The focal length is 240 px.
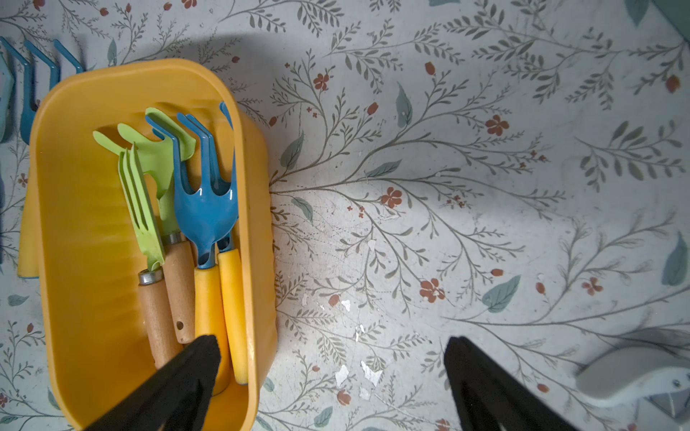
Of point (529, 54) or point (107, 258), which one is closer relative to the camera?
point (529, 54)

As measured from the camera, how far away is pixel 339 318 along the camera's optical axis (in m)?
0.21

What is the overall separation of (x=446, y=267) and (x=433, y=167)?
0.08 meters

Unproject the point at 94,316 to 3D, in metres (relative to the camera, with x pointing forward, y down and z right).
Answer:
(0.204, 0.082, -0.203)

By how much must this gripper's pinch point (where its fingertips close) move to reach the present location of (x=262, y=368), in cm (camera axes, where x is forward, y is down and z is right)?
(7.6, 5.2, -5.2)

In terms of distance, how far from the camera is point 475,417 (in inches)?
3.15

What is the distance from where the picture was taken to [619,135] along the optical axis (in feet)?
0.56

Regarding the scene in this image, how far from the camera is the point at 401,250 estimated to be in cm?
20.2

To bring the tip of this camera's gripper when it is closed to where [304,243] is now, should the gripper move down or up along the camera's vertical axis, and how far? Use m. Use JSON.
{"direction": "up", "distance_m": 0.025}

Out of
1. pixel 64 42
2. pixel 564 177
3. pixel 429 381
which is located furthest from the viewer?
pixel 64 42

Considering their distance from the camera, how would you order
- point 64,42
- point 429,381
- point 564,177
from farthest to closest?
1. point 64,42
2. point 429,381
3. point 564,177

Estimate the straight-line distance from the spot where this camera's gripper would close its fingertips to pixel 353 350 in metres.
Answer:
0.13

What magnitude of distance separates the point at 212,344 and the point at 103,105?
0.683ft

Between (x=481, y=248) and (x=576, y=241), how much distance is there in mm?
66

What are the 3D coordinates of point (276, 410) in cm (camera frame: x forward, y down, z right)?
(22.8, 17.5, -5.5)

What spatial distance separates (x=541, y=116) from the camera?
0.18 metres

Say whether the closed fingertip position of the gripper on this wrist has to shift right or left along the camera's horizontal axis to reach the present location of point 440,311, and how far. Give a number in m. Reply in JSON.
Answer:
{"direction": "right", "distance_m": 0.086}

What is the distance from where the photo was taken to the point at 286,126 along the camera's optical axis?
213mm

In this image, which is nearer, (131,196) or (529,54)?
(529,54)

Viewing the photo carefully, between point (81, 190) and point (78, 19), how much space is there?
0.18m

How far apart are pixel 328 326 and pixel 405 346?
67mm

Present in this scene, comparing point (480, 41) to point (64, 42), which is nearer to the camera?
point (480, 41)

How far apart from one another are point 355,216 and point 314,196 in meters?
0.04

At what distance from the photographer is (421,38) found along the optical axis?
0.19 m

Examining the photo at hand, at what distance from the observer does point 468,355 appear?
0.268 feet

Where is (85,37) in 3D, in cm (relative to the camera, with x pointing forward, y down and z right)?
(24.3, -16.4, -25.2)

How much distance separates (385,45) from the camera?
0.20 meters
